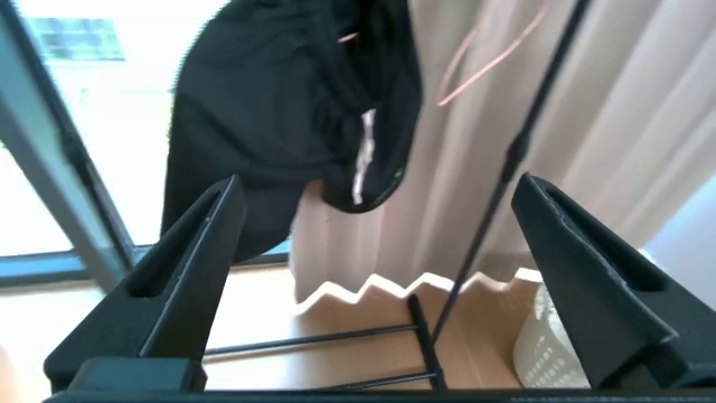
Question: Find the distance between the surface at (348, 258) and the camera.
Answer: 1224 mm.

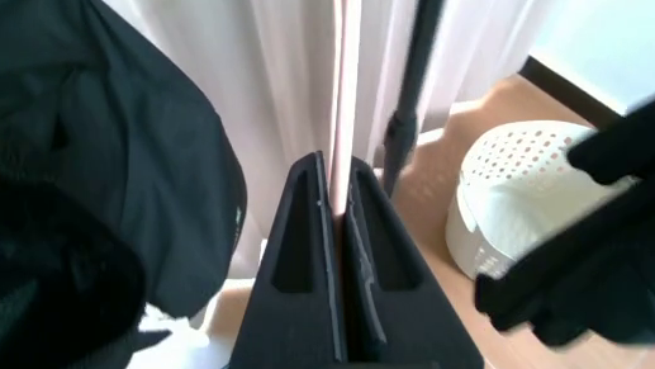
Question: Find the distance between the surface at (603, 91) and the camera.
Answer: 1387 mm.

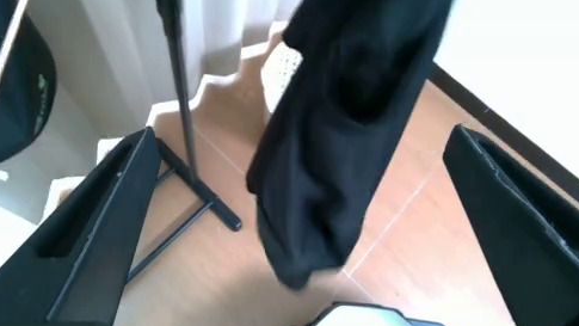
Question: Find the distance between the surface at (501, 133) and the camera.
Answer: 1551 mm.

